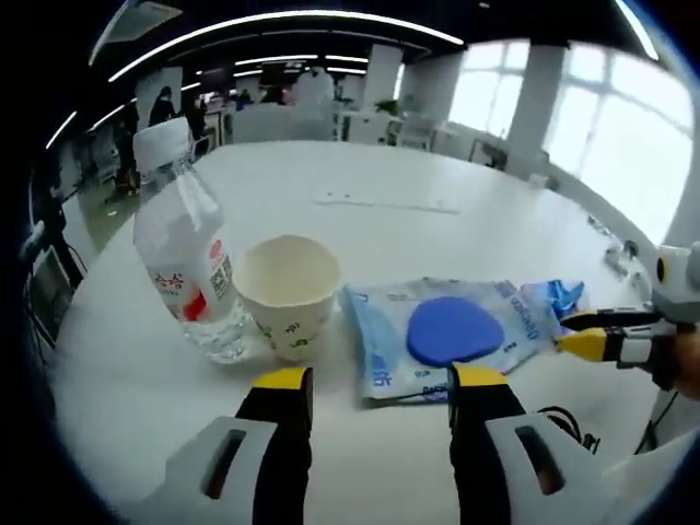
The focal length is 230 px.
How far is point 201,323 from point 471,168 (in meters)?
1.045

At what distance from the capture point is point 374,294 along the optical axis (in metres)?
0.222

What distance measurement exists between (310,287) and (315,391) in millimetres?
81

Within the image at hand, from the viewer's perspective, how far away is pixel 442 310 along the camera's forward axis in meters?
0.225

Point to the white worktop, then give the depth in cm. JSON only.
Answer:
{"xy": [436, 220], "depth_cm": 40.7}

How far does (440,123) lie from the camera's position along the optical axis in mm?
2620

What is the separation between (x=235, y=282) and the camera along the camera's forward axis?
0.124 m

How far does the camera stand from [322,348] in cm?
18.4

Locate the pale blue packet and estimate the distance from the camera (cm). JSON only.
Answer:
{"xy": [450, 335], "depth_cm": 20.3}

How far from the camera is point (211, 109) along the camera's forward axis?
2.048 m

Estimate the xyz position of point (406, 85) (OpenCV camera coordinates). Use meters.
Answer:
(0.796, -4.247, 4.086)

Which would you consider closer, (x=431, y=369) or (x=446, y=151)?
(x=431, y=369)

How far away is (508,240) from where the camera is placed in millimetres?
406

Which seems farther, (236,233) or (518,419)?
(236,233)

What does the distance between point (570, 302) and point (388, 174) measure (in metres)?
0.502

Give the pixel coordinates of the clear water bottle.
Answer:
(186, 263)

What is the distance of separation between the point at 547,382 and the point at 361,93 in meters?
5.779

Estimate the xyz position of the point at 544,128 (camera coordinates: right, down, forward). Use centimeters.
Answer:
(196.9, -161.5, 172.8)

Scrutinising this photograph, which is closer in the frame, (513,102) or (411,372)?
(411,372)

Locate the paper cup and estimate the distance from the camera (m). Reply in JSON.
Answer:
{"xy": [290, 296], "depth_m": 0.175}

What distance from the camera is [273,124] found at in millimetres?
811
